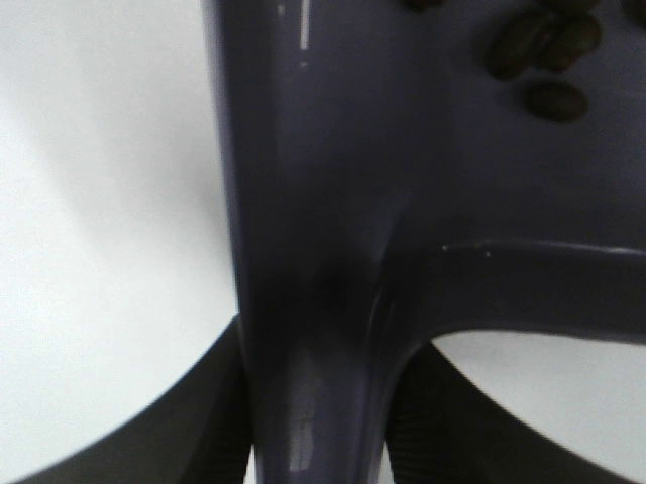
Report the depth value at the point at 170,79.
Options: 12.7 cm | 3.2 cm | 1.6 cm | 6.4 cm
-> 12.7 cm
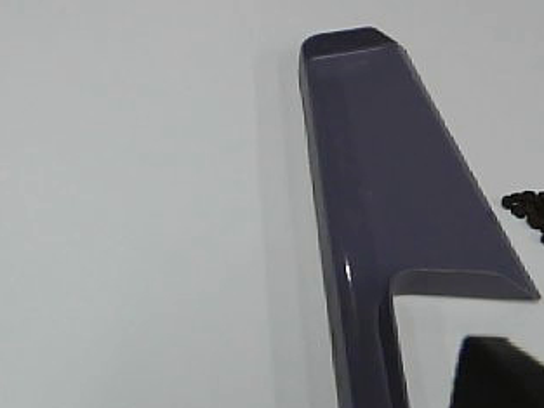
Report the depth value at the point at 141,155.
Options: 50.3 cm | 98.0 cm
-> 50.3 cm
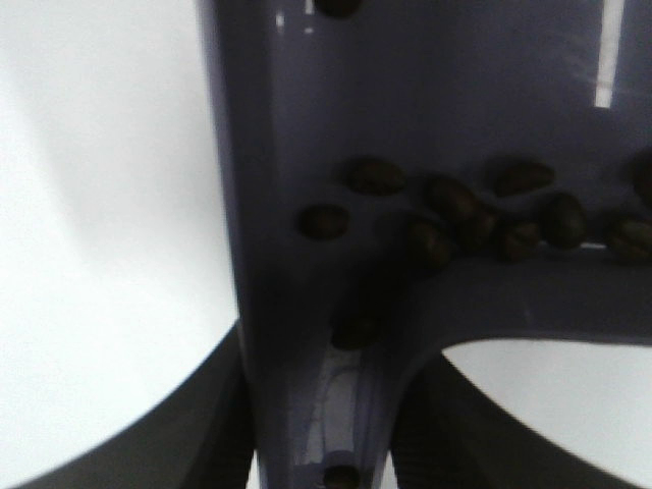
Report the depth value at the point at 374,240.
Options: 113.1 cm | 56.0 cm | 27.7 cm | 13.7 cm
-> 13.7 cm
